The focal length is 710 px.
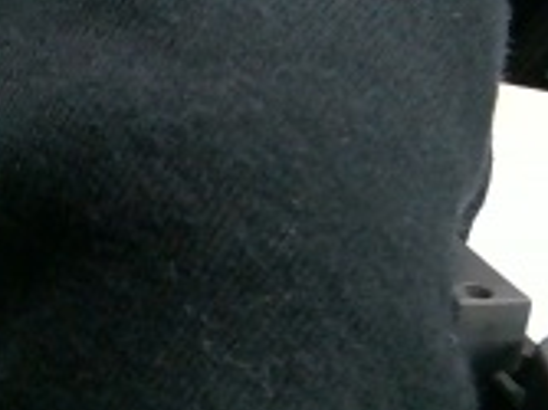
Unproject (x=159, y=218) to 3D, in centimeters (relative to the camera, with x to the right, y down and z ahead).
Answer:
(-1.0, 0.1, 6.1)

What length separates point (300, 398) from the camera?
6.2 cm

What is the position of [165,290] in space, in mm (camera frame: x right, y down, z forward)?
(-10, 7, 62)

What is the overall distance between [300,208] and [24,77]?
28 mm

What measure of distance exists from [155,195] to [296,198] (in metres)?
0.01

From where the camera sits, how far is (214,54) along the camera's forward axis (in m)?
0.07

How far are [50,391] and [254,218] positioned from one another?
0.95 inches

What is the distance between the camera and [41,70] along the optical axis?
6.5cm

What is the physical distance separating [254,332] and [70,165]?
22 mm

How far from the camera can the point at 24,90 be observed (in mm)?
64

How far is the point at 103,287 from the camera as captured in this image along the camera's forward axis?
6.2 cm

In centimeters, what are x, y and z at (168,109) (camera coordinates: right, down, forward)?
(-0.9, -0.8, 6.2)

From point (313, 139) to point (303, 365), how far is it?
0.02 meters

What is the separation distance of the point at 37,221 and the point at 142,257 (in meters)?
0.01

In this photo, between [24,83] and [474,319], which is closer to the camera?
[24,83]

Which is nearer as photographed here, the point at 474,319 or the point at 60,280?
the point at 60,280

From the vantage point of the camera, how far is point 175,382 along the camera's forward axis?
0.199 feet

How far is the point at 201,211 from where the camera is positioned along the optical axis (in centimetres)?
6.2

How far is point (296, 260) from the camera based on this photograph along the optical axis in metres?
0.06

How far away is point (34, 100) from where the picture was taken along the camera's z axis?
6.3 cm
